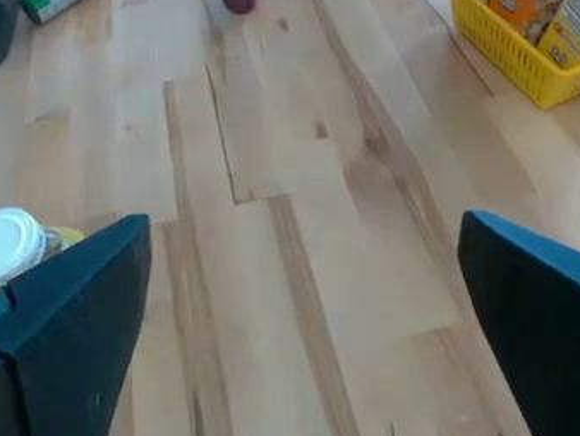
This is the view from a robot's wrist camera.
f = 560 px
Fingertips: closer than 260 mm to the yellow basket @ (527, 55)?
nope
